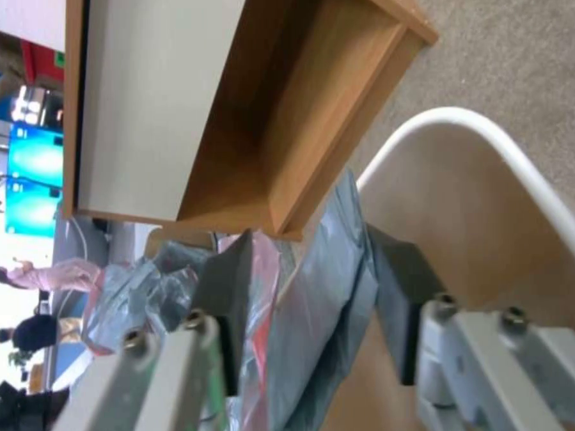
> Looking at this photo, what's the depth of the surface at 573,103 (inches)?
13.2
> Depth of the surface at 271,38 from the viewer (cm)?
72.4
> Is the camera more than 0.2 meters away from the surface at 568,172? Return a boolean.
True
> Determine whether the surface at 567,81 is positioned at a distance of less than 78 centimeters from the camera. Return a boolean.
True
